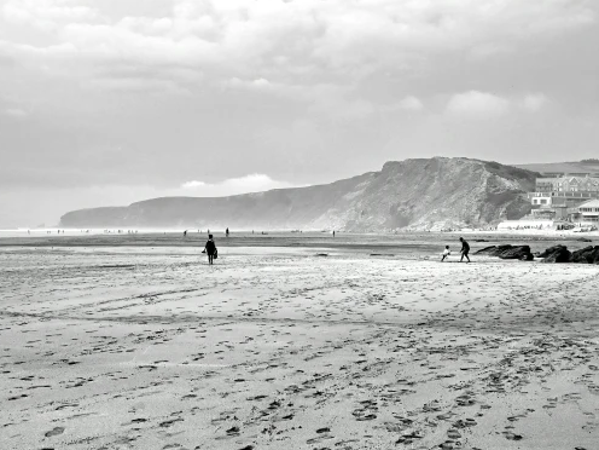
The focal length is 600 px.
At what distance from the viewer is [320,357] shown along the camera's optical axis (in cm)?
929

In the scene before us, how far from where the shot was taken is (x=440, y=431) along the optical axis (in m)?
5.81

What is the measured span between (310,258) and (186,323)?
2647 centimetres

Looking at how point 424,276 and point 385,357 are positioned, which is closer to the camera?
point 385,357

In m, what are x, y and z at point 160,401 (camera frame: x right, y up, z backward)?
(-1.58, -1.98, -6.72)

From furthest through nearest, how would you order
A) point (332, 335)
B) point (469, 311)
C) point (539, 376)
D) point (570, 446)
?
point (469, 311), point (332, 335), point (539, 376), point (570, 446)

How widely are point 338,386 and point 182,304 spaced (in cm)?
909

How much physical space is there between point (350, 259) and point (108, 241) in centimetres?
4875

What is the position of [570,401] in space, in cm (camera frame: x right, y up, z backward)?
(298, -195, -705)

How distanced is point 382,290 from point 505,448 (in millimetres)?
14079

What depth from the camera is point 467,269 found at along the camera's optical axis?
30092mm

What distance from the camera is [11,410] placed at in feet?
20.4

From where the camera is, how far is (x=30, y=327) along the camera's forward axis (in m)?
11.9

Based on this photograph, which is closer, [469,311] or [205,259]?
[469,311]

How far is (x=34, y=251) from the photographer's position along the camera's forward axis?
4746cm

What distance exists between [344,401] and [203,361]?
9.34 ft

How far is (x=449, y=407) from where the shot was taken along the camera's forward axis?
667 cm

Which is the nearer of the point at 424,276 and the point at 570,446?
the point at 570,446

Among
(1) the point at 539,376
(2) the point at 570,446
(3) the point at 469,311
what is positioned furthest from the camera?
(3) the point at 469,311

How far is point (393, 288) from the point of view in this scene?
66.6ft

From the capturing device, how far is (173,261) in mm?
35091

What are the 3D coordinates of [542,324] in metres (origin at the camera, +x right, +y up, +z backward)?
(5.02, -2.07, -13.12)

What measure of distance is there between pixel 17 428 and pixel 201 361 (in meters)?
3.56
